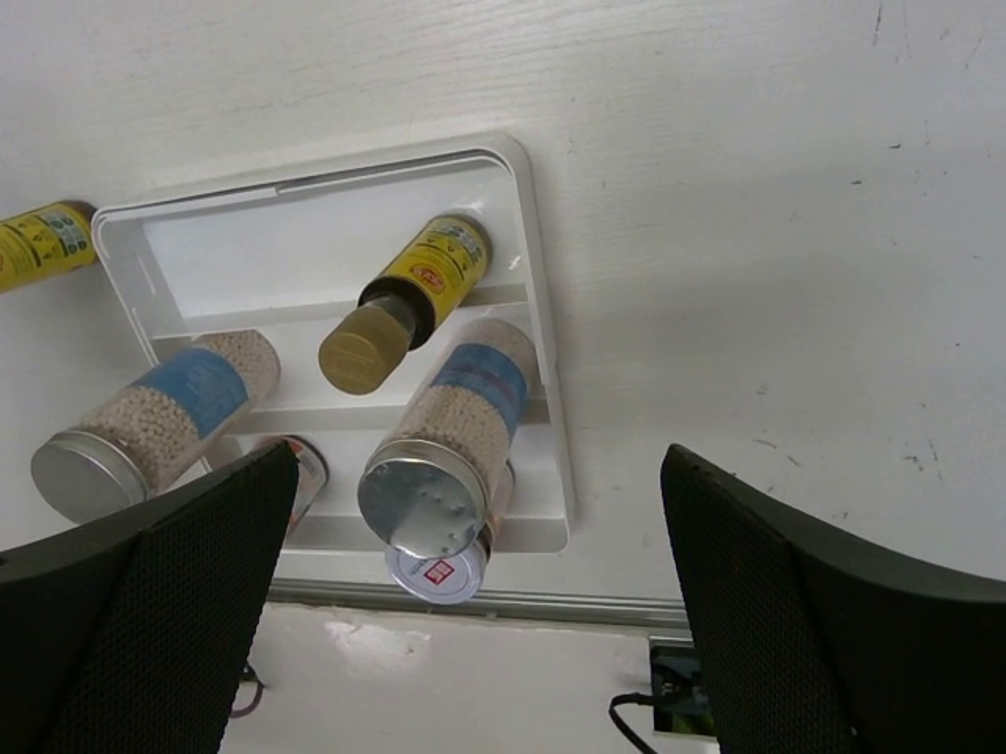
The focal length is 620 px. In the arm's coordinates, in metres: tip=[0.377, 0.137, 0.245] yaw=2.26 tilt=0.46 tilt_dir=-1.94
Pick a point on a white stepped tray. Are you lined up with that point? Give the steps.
White stepped tray: pixel (274, 252)
Going straight down, the gripper lands at: (591, 230)
Error right in the image ≈ -0.202 m
Error up in the image ≈ -0.024 m
Image right, in the arm's axes = (cos(yaw), sin(yaw)) = (cos(2.26), sin(2.26)) = (-0.636, 0.772)
Image up, in the arm's axes = (-sin(yaw), cos(yaw)) = (-0.772, -0.636)
Move = error right × image right + error up × image up = -0.202 × (-0.636, 0.772) + (-0.024) × (-0.772, -0.636) = (0.147, -0.141) m
Target = tip + move = (0.377, 0.137) + (0.147, -0.141) = (0.524, -0.004) m
Distance to move = √(0.147² + (-0.141)²) = 0.204 m
Lined up (within 0.02 m)? 0.204 ≥ 0.02, so no
